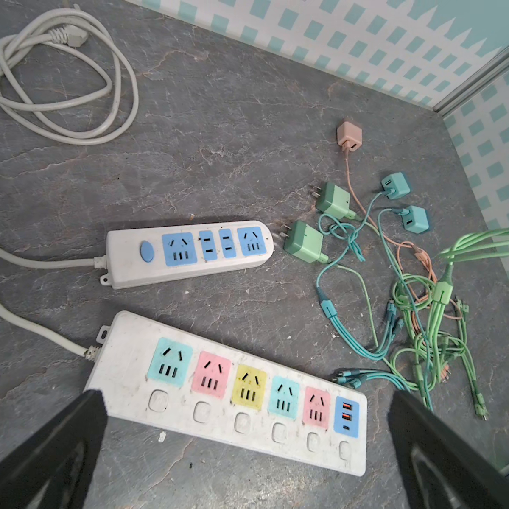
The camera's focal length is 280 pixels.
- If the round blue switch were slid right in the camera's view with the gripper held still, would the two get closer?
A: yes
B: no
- A: yes
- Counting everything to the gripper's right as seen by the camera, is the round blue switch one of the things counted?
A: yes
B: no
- B: no
